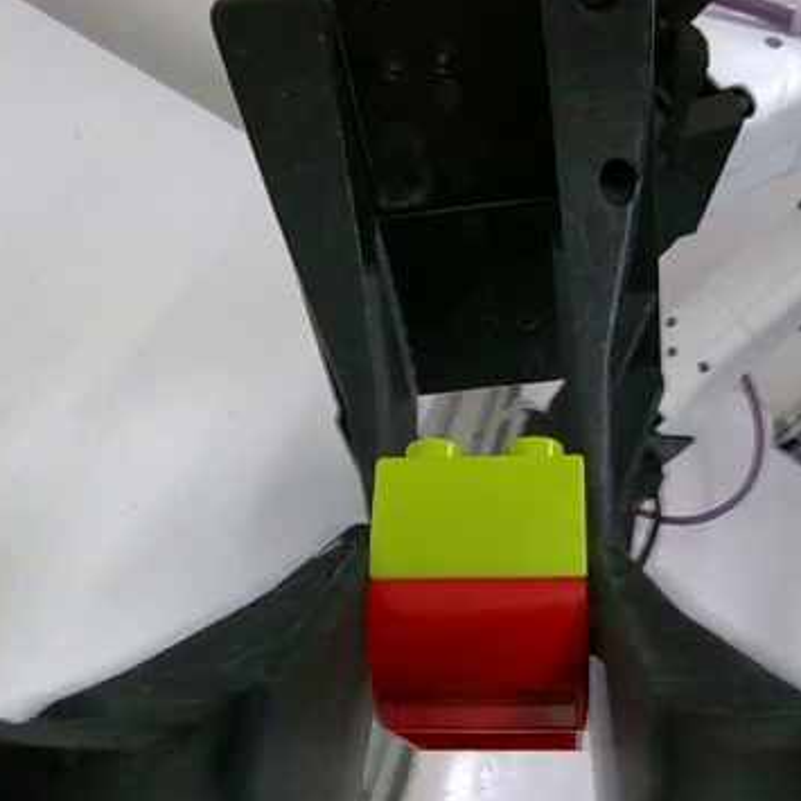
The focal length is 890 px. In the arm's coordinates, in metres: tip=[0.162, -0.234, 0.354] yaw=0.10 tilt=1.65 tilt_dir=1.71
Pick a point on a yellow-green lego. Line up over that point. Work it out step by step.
Yellow-green lego: at (454, 515)
Where the gripper would land: (480, 554)
Offset right in the picture ≈ -0.011 m
Offset up in the picture ≈ -0.008 m (as if seen from straight overhead; perspective puts the point's pixel above the landing spot)
Picture right, in the arm's axes = (cos(yaw), sin(yaw)) = (cos(0.10), sin(0.10)) = (0.995, 0.100)
Picture up, in the arm's axes = (-sin(yaw), cos(yaw)) = (-0.100, 0.995)
Move = offset right · picture right + offset up · picture up = -0.011 · (0.995, 0.100) + (-0.008) · (-0.100, 0.995) = (-0.010, -0.009) m
Target = tip + move = (0.162, -0.234) + (-0.010, -0.009) = (0.152, -0.243) m
Length of the move = √((-0.010)² + (-0.009)²) = 0.013 m
Lined up to begin with (within 0.02 m)? 0.013 < 0.02, so yes
